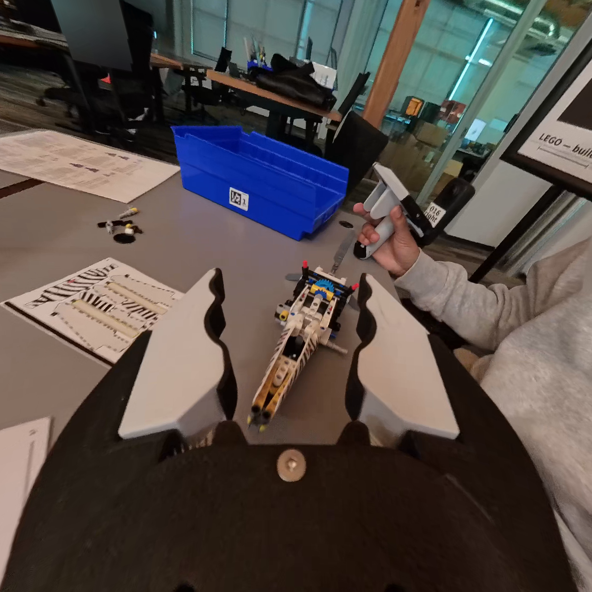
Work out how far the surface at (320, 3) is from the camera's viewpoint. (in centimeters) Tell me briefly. The surface at (320, 3) lies at roughly 487.1 centimeters from the camera.
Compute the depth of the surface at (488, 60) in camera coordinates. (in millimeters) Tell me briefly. The distance from the camera to the surface at (488, 60) is 3862 millimeters.
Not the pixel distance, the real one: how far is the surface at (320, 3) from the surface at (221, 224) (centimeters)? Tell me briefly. The 3D distance between the surface at (320, 3) and the surface at (221, 224) comes to 717.9 centimeters.
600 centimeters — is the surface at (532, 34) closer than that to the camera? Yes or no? Yes
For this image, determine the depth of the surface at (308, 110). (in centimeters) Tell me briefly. The depth of the surface at (308, 110) is 135.7 centimeters.
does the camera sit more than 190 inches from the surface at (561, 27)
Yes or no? No
